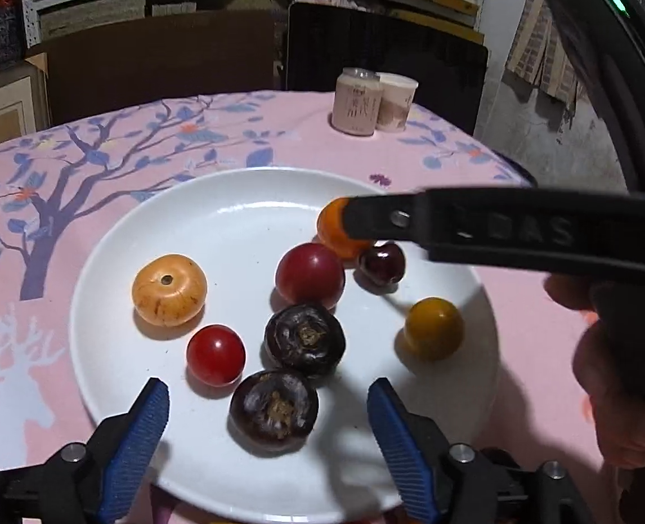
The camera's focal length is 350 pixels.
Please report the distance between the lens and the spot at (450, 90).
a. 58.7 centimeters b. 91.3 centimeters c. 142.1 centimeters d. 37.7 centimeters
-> c.
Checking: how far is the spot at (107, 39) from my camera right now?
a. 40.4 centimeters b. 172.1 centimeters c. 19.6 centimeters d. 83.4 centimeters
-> d.
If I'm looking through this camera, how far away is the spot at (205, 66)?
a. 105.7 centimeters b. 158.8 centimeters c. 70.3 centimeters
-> a.
